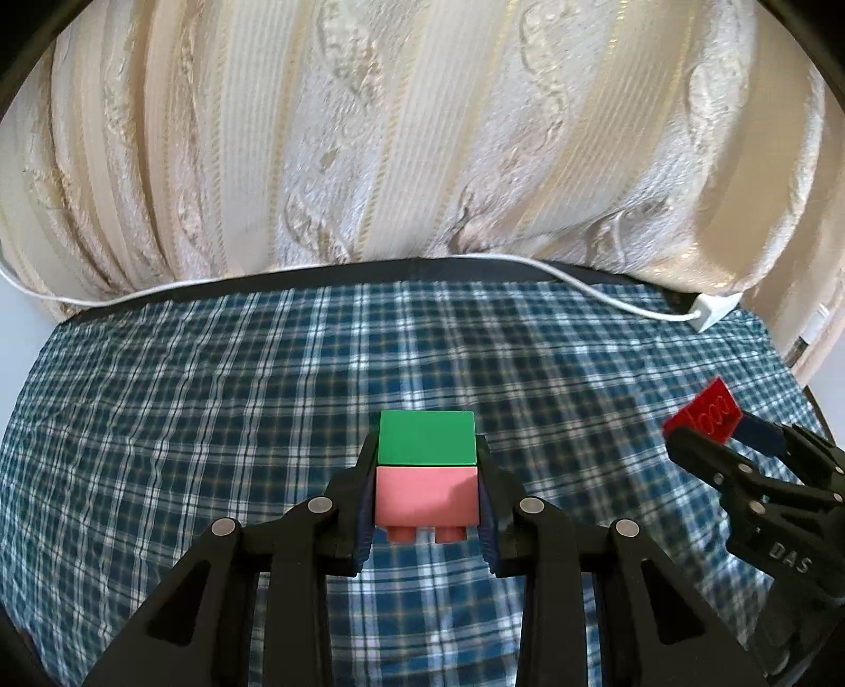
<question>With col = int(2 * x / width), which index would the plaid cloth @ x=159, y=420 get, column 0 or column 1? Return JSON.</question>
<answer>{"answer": "column 0"}</answer>
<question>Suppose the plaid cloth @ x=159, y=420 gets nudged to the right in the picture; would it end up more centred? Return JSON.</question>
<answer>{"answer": "yes"}</answer>
